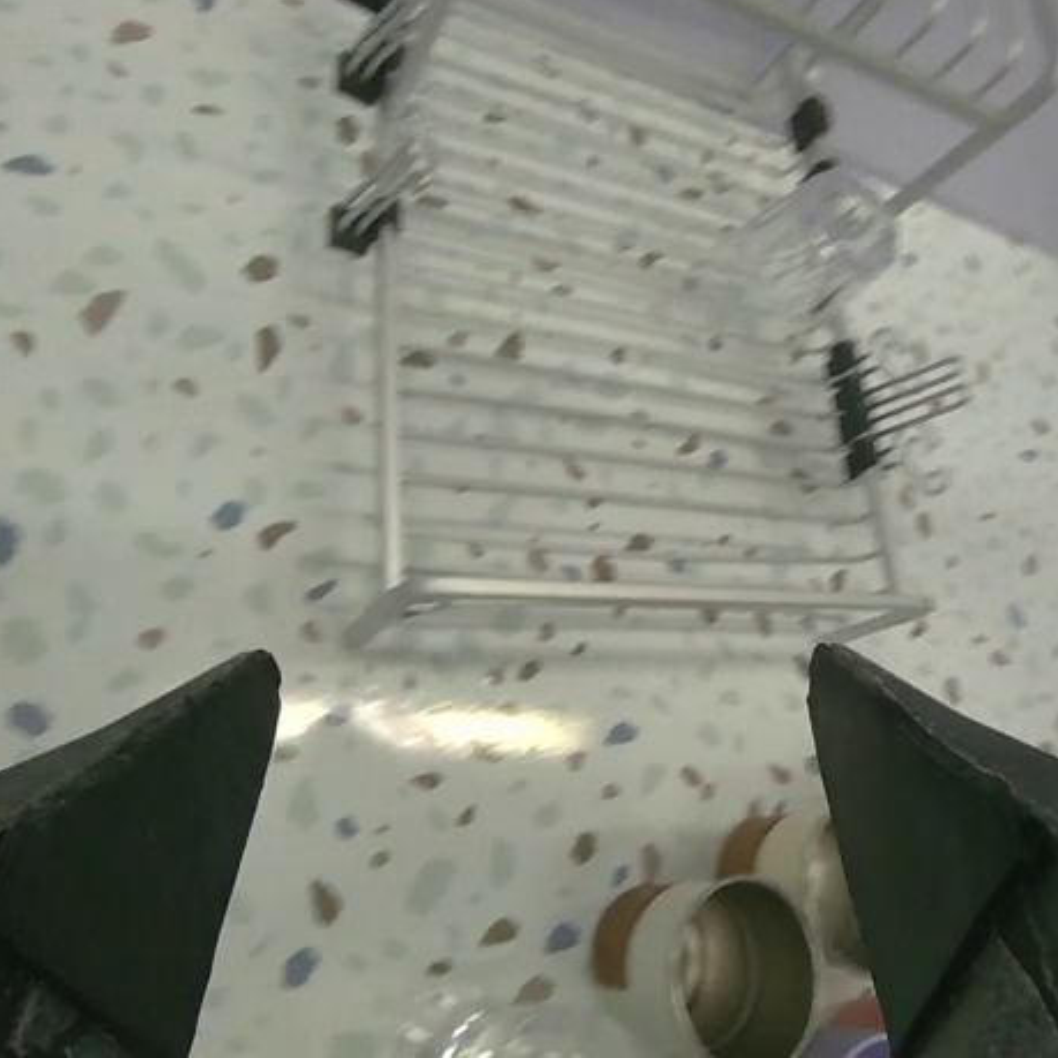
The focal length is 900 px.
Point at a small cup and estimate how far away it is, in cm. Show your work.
Pixel: (706, 966)
Edges: (593, 968), (819, 968)
Apparent span = 819 - 593 = 226 px
Actual span ≈ 10.3 cm
Depth = focal length · actual span / apparent span = 900 · 10.3 / 226 = 41.0 cm
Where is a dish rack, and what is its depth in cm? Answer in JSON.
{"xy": [639, 434], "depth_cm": 54.6}
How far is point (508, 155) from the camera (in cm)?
56.6
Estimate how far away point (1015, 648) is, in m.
0.65
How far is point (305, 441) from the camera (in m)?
0.44
